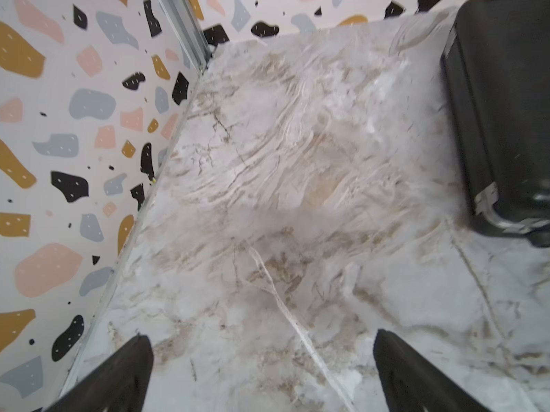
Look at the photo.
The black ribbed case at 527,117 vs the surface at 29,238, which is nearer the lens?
the black ribbed case at 527,117
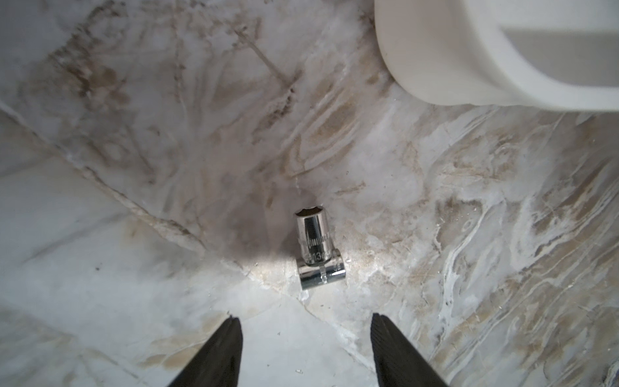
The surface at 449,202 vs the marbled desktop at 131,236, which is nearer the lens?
the marbled desktop at 131,236
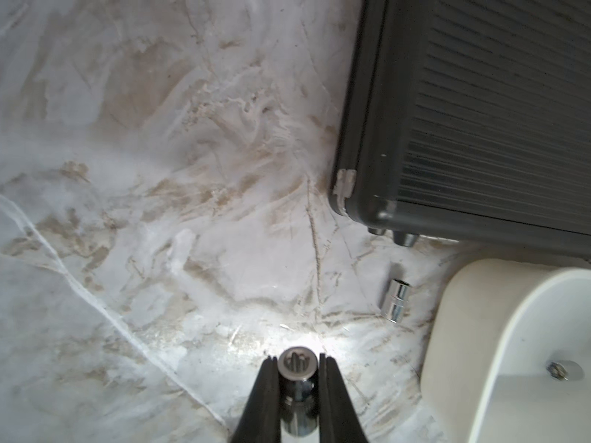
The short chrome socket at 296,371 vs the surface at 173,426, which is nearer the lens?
the short chrome socket at 296,371
